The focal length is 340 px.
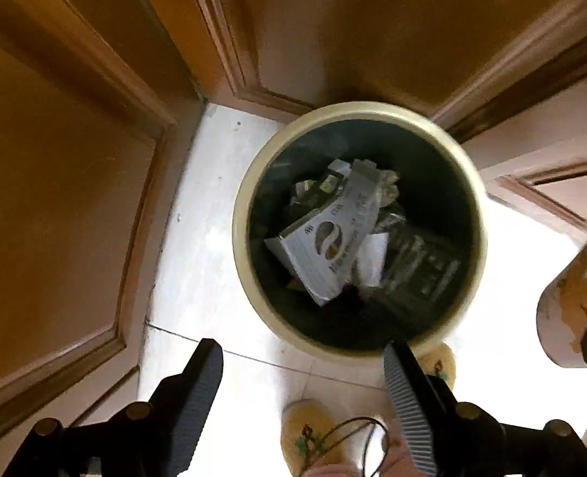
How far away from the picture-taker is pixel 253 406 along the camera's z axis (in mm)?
503

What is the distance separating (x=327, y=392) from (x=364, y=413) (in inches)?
3.00

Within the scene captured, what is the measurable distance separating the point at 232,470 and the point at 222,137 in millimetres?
572

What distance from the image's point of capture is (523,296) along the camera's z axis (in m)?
0.485

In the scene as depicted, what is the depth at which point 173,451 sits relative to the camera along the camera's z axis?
0.067m

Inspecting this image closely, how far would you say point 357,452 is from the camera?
0.477m

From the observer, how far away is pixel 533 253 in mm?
480

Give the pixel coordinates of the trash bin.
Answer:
(244, 260)

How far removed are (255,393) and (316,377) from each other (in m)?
0.103

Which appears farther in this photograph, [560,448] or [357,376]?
[357,376]

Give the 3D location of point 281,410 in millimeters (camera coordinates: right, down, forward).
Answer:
(-22, 283, 503)

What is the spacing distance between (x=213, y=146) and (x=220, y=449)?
51.0 cm

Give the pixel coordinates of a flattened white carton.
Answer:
[328,245]

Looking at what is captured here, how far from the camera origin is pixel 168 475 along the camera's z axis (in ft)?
0.202

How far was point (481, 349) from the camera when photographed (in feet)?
1.591

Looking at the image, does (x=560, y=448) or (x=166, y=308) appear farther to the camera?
(x=166, y=308)

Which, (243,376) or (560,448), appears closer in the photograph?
(560,448)

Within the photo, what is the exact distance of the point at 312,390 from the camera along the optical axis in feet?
1.658

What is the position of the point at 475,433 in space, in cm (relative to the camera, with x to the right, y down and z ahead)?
(4.2, 4.6, 6.0)
